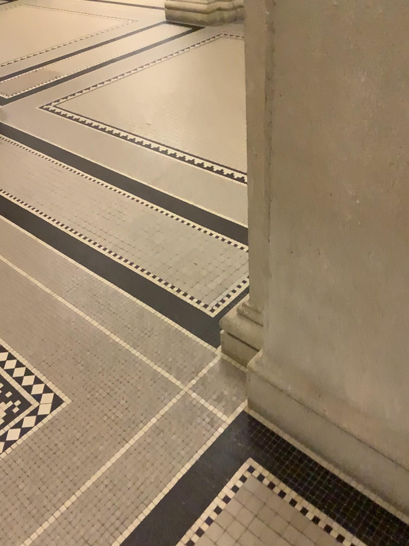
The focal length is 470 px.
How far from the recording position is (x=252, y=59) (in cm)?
112

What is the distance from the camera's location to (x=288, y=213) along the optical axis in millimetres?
1071

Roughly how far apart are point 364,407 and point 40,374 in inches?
46.6

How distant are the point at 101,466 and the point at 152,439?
179 millimetres

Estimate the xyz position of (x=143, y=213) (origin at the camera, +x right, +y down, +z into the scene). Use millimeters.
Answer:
(-335, -327, 2606)

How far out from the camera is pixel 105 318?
6.63ft

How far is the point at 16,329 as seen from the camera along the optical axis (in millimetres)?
2003

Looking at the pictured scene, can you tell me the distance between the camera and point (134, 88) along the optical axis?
13.6 feet

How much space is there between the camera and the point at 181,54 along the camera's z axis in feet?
15.7

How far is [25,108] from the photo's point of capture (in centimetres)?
396

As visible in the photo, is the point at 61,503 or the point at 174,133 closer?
the point at 61,503

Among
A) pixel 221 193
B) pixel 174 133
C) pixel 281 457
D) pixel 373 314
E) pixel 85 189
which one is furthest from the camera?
pixel 174 133

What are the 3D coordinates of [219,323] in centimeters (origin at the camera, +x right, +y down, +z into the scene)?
(6, 20, 189)

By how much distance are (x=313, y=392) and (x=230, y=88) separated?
10.5 ft

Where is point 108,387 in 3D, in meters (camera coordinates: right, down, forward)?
(-0.35, 0.42, 1.74)

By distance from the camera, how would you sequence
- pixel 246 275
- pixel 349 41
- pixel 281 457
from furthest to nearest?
pixel 246 275 > pixel 281 457 > pixel 349 41

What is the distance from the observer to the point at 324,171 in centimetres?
94

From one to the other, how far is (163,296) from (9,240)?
1004 millimetres

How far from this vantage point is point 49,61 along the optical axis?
4.93m

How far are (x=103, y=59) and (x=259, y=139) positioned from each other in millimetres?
4366

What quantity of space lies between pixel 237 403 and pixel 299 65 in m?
1.14

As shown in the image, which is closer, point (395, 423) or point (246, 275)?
point (395, 423)

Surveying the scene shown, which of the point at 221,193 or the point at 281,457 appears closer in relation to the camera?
the point at 281,457
